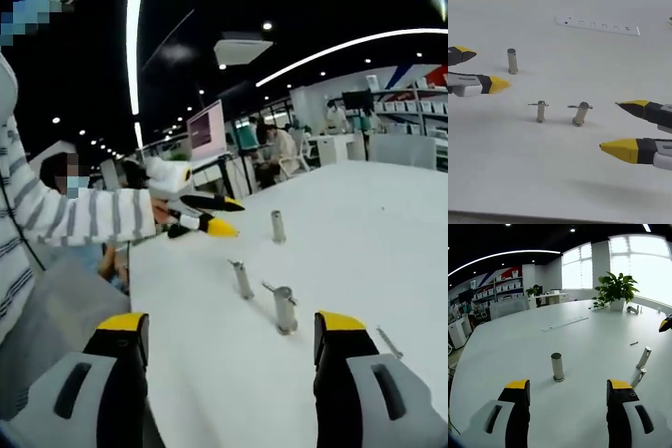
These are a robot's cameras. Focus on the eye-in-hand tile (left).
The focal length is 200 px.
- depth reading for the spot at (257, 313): 244 mm
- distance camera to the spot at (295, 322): 199 mm
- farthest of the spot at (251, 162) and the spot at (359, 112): the spot at (359, 112)
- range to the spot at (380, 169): 660 mm
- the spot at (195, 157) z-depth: 1010 mm
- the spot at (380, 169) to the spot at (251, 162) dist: 1747 mm
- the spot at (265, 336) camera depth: 207 mm
